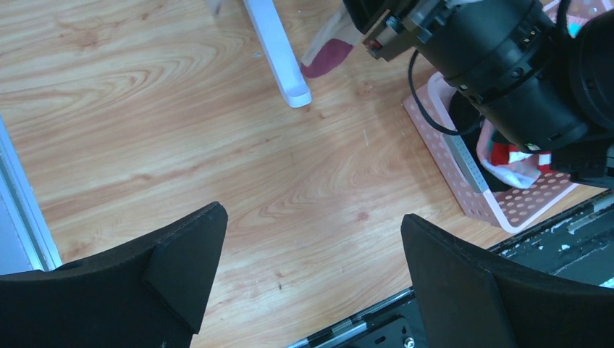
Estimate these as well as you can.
So how much further back is the spot at pixel <9, 209> than the spot at pixel <494, 41>, then? by 17.7 centimeters
How far away does the spot at pixel <51, 158> sit from the point where this was shot? I'd estimate 34.4 centimeters.
Please report the distance between the lens and the spot at pixel <165, 175>. That's 36.7 centimeters.
Quick one: depth of the spot at pixel <158, 121>? It's 36.7 centimeters away.
Is the spot at pixel <475, 222> nearer than 96 centimeters to the camera or not? (yes/no) Yes
Give me the depth of the spot at pixel <431, 184>. Estimated at 43.5 centimeters.
